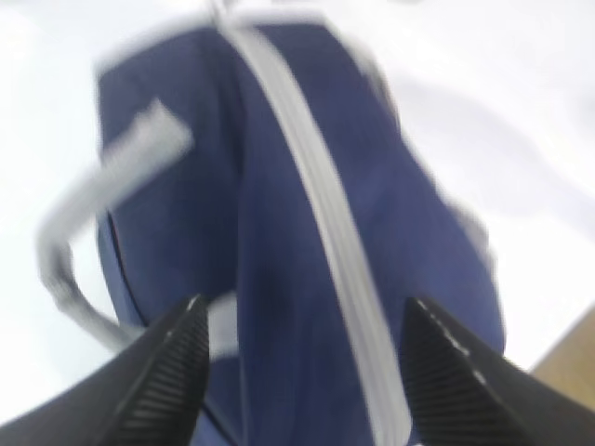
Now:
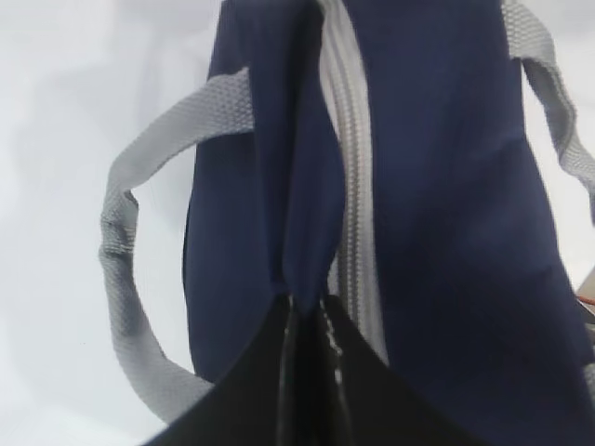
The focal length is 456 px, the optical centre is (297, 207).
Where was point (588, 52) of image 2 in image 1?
[492, 219]
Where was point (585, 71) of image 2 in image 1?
[488, 233]
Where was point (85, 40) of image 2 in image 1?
[73, 110]
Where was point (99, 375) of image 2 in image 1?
out of view
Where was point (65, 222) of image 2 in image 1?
out of view
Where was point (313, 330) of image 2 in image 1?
on the gripper
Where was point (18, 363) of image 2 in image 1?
out of view
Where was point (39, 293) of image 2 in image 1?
out of view
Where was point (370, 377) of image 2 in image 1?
on the gripper
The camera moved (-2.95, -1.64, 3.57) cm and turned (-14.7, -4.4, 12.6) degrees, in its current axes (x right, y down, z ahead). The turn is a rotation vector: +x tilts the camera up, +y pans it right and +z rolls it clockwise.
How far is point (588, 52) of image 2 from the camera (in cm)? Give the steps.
In image 1: (492, 219)
Lens distortion: small
Corrected for the turn = (492, 219) rotated by (14.7, 4.4, -12.6) degrees = (528, 48)
Disparity in x = 528 − 588 = -60 px
Pixels from centre = 528 − 297 = 231 px
Depth = (focal length × move right − pixels from centre × move ahead) ÷ disparity = (456 × (-2.95) − 231 × 3.57) ÷ (-60) = (-1345.2 − 824.67) ÷ (-60) = -2169.87 ÷ (-60) = 36.2 cm
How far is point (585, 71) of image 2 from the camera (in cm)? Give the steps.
In image 1: (488, 233)
Lens distortion: small
Corrected for the turn = (488, 233) rotated by (14.7, 4.4, -12.6) degrees = (525, 65)
Disparity in x = 525 − 585 = -60 px
Pixels from centre = 525 − 297 = 228 px
Depth = (focal length × move right − pixels from centre × move ahead) ÷ disparity = (456 × (-2.95) − 228 × 3.57) ÷ (-60) = (-1345.2 − 813.96) ÷ (-60) = -2159.16 ÷ (-60) = 36.0 cm
